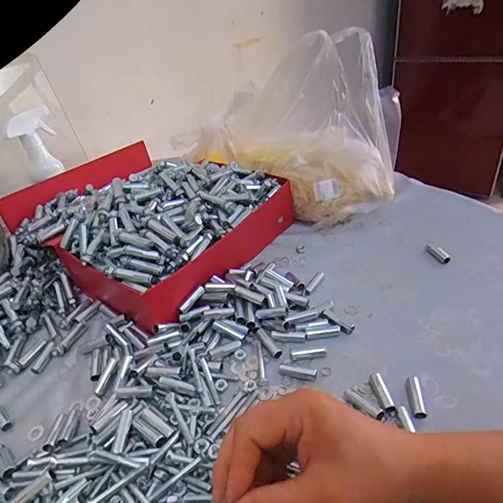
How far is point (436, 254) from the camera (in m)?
0.54
